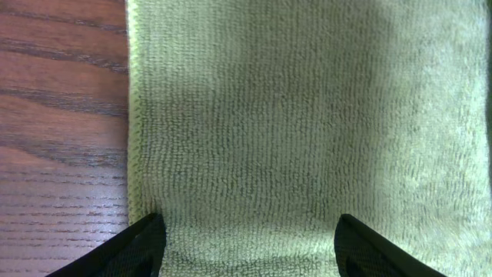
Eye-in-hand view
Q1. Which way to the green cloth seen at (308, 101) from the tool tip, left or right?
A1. right

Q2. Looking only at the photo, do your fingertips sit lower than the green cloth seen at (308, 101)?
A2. yes

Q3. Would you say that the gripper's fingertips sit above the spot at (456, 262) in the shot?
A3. yes

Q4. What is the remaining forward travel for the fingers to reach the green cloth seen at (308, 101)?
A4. 1 in

